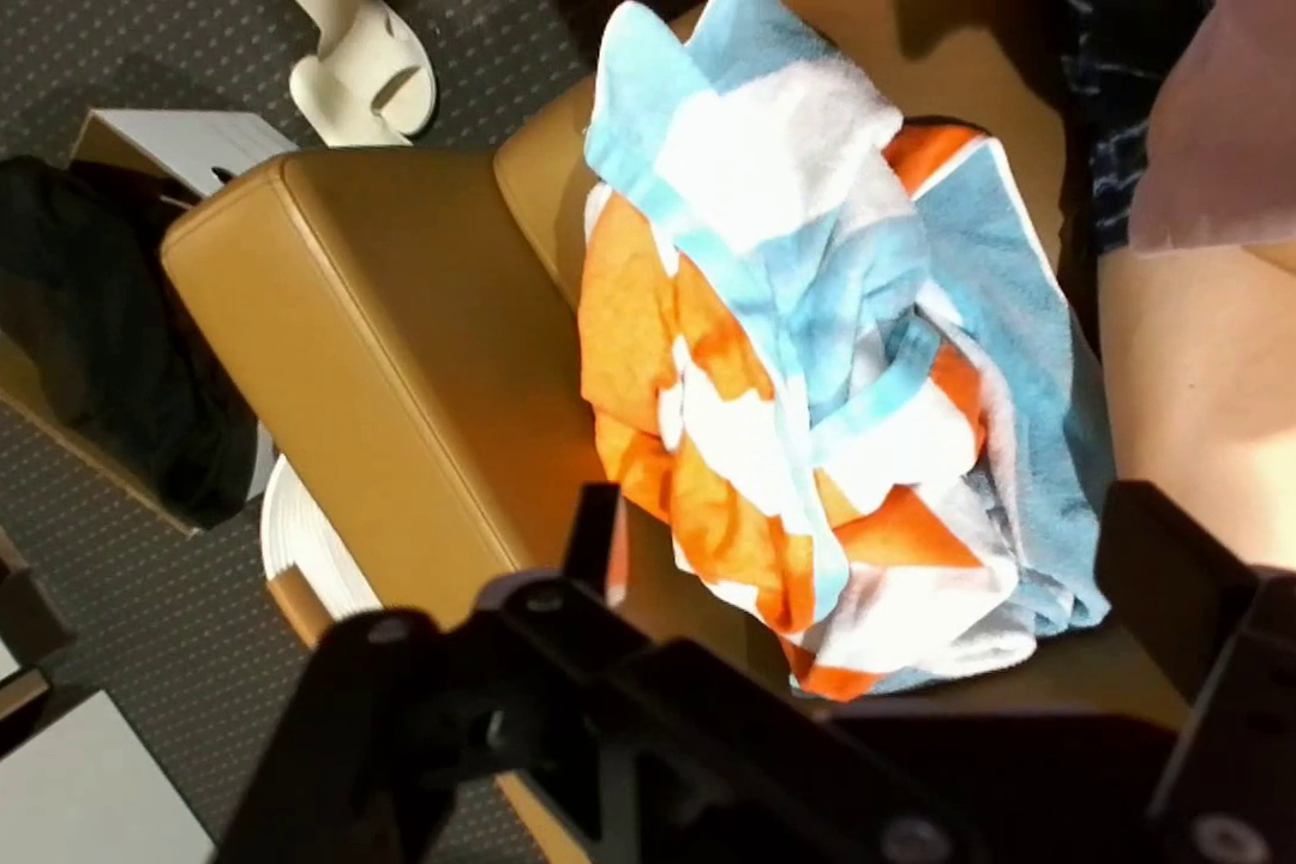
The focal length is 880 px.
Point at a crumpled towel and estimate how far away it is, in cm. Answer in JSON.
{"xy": [783, 299], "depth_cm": 55.4}
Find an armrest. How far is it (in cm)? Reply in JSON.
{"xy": [325, 373], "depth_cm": 49.5}
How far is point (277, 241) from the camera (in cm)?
47.8
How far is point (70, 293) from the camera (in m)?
0.971
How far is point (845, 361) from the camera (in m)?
0.561
